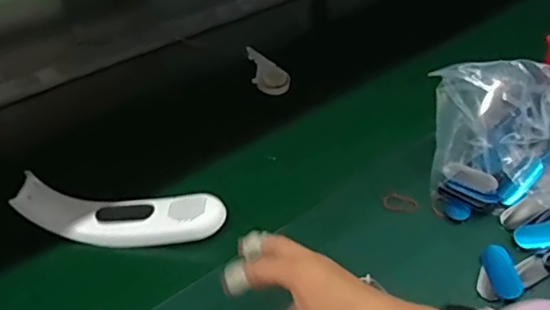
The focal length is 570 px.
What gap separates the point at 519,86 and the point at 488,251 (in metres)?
0.166

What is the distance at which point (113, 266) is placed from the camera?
0.739 metres

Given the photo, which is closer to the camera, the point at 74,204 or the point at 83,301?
the point at 74,204

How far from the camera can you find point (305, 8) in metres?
1.795

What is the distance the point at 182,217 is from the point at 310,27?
135.3cm

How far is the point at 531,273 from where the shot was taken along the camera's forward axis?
21.09 inches

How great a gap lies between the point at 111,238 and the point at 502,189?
0.401 meters

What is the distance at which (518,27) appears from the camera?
1508 mm

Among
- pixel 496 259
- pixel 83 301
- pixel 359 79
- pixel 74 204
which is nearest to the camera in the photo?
pixel 496 259

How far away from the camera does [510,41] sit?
5.124 feet

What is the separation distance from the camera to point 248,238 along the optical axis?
0.476 metres

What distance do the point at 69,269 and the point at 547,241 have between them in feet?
1.792

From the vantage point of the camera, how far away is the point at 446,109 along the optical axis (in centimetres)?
60.7

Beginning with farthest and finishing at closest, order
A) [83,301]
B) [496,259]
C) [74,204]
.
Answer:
[83,301] > [74,204] > [496,259]

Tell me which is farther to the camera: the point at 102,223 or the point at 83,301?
the point at 83,301

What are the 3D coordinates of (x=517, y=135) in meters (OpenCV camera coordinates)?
(0.249, -0.021, 0.577)

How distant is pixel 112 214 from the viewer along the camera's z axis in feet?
1.925

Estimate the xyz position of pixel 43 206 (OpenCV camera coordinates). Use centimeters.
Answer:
(-22.5, 4.9, 57.4)

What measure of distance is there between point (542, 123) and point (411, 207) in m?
0.155

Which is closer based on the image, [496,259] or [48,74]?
[496,259]

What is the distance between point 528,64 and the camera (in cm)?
57.0

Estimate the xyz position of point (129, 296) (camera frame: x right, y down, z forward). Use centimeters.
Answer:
(-18.2, 17.7, 73.7)

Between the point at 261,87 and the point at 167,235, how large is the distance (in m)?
0.275
